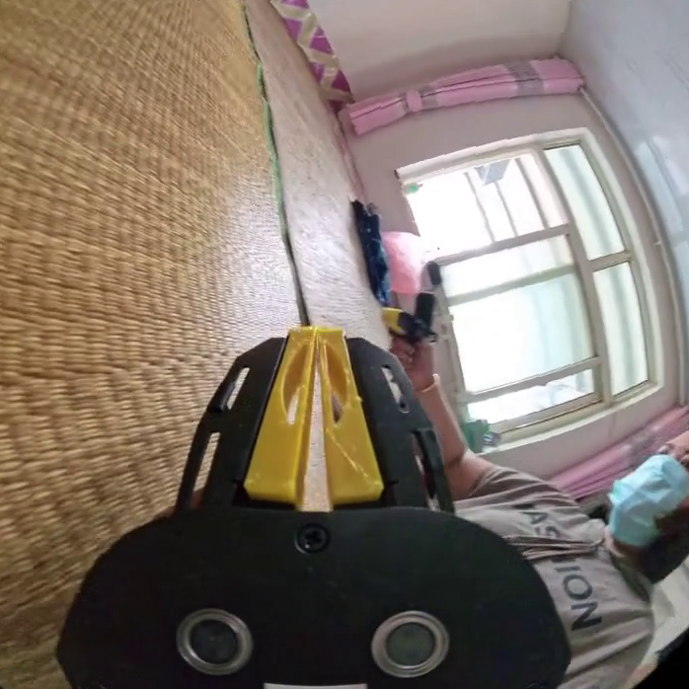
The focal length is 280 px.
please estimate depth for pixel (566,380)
Around 2.37 m.

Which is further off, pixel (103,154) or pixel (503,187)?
Pixel (503,187).

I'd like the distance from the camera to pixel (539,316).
Around 2.41 m.

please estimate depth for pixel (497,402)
Around 2.59 m.

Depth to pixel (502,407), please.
Around 2.58 m.

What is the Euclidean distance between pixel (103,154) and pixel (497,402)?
Around 3.11 m.

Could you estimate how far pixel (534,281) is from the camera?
Around 2.39 m.

